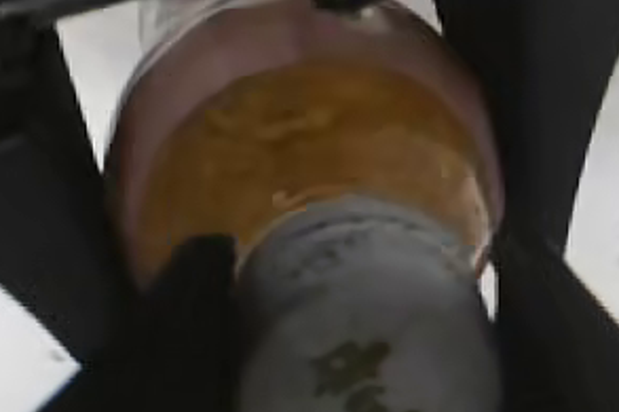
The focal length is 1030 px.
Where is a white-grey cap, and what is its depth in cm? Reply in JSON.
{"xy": [370, 377], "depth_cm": 10.2}
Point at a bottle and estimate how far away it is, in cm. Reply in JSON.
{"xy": [311, 134], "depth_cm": 13.3}
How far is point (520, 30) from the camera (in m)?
0.141
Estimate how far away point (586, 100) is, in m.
0.150
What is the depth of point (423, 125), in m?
0.140
